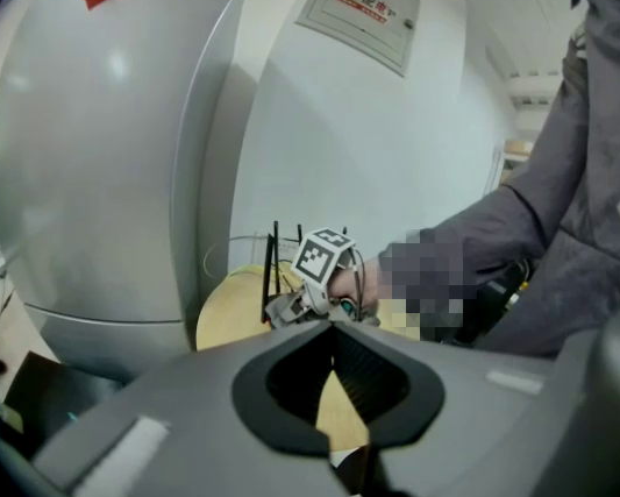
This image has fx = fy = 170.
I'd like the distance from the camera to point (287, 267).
25.6 inches
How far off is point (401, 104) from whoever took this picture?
20.4 inches
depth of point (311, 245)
10.1 inches
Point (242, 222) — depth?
24.1 inches
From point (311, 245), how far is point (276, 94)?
21.0 inches
